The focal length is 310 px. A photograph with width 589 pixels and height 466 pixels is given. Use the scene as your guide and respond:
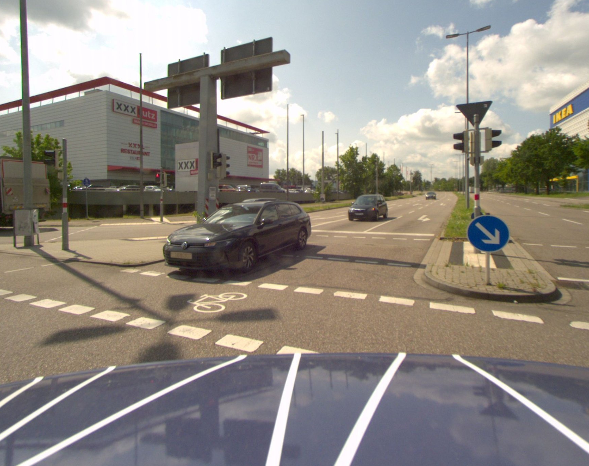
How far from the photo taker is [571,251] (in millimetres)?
9968

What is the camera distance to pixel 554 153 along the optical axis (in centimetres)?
6647

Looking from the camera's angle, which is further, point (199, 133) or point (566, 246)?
point (566, 246)

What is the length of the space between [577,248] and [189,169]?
25608 millimetres

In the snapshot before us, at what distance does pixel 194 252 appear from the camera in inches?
239

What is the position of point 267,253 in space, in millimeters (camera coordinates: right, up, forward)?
(-622, -449, 7315)

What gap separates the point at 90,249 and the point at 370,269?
9.23 meters

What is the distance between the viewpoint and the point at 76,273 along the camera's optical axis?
762 cm

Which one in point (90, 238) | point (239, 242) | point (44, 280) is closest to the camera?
point (239, 242)

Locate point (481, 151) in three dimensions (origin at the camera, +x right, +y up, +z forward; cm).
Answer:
(487, 212, 778)

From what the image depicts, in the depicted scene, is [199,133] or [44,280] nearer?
[44,280]

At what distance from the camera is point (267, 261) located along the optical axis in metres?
7.26

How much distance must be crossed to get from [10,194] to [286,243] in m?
15.7

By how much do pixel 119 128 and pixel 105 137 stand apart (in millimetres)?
4312

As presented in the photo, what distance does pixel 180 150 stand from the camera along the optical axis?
1064 inches

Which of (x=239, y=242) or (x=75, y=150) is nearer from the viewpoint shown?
(x=239, y=242)

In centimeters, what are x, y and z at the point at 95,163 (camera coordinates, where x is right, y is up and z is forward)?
(-4896, 1733, 7555)

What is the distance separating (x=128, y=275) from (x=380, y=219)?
14.1 meters

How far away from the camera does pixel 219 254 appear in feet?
19.8

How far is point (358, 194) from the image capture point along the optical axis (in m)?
57.5

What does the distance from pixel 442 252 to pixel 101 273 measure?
31.7 feet

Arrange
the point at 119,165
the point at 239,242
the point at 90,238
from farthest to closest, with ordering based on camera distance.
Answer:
the point at 119,165
the point at 90,238
the point at 239,242

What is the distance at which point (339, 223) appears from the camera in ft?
69.5
